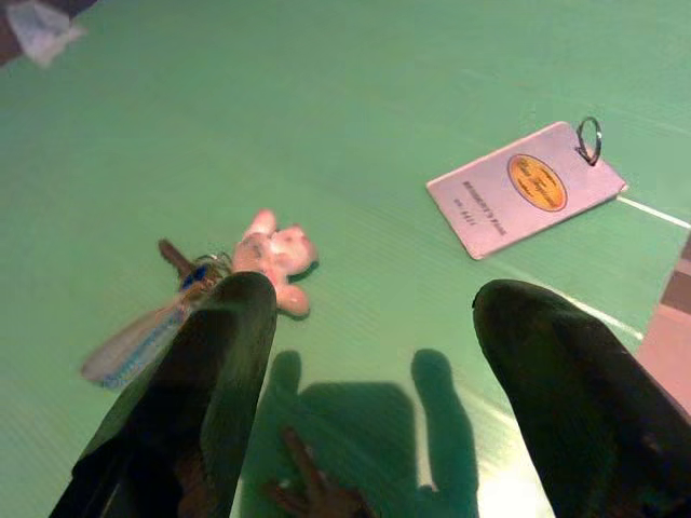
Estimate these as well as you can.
Looking through the camera, the spot at pixel (325, 348) is about twenty centimetres away.
Looking through the camera, the spot at pixel (340, 496) is about seventeen centimetres away.
Looking through the camera, the spot at pixel (609, 379) is about six centimetres away.
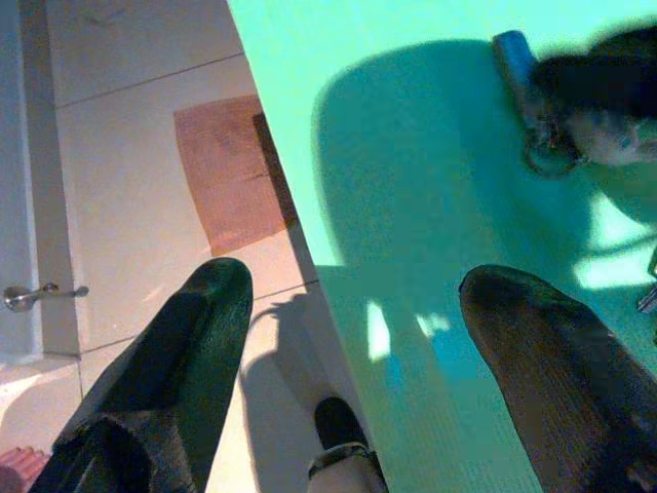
Looking through the camera, the spot at pixel (258, 347) is about seventy-seven centimetres away.
Looking through the camera, the spot at pixel (18, 145) is about seventy-eight centimetres away.
Looking through the camera, the spot at pixel (277, 234) is about eighty-two centimetres away.
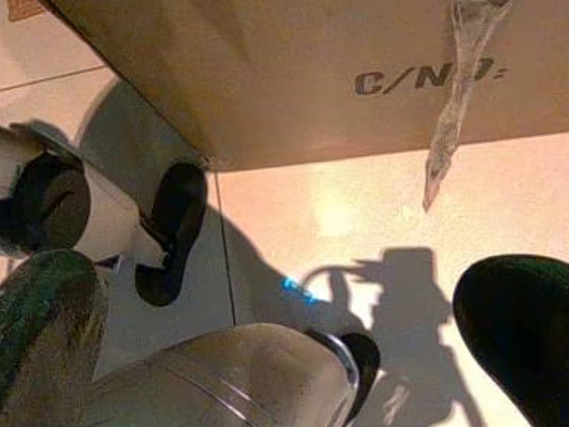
Looking through the camera, the spot at pixel (522, 331) is about nine centimetres away.
Looking through the camera, the spot at pixel (57, 232) is about forty-two centimetres away.
Looking through the camera, the spot at pixel (73, 271) is about nine centimetres away.
